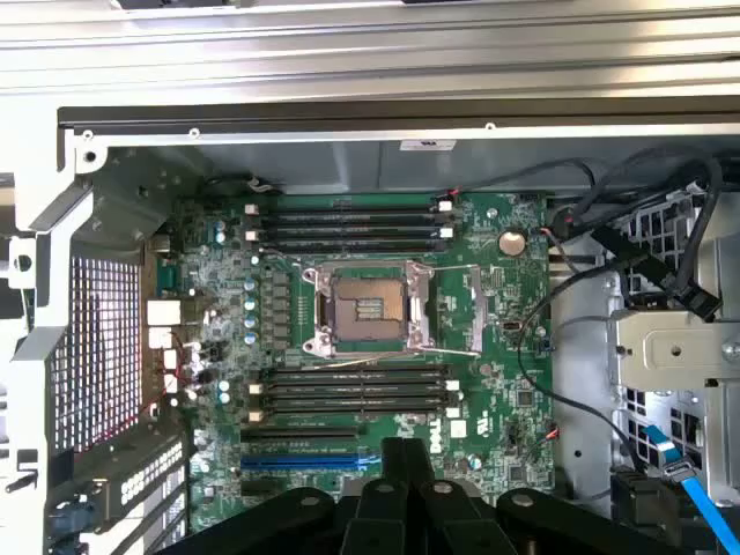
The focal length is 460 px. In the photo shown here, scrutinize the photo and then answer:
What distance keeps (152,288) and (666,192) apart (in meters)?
0.378

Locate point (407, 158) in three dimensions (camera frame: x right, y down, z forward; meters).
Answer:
(0.024, -0.076, 0.278)

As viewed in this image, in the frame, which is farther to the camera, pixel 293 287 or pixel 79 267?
pixel 293 287

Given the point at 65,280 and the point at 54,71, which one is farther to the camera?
the point at 54,71

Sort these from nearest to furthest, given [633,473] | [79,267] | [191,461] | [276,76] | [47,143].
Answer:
1. [47,143]
2. [79,267]
3. [633,473]
4. [191,461]
5. [276,76]

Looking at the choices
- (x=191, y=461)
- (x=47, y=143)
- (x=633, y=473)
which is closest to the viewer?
(x=47, y=143)

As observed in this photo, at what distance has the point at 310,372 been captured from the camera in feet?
1.172

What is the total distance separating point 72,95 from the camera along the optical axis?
0.383m

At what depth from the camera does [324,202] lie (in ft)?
1.192

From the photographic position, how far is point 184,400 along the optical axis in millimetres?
358

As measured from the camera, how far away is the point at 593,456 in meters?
0.367

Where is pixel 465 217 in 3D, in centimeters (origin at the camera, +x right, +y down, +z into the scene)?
(7.7, -5.2, 36.3)

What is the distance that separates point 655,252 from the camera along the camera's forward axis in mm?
323

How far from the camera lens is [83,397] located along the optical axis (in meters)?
0.254

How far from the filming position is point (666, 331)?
272 mm

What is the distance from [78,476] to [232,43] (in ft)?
1.119

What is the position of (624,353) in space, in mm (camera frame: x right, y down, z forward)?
(155, 43, 273)

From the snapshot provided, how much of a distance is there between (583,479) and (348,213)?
28.7 cm

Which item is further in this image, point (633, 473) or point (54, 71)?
point (54, 71)

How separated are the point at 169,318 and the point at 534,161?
27.3cm

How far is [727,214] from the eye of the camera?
0.279 metres

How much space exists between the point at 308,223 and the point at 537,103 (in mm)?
199

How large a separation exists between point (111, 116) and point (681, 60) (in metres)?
0.426
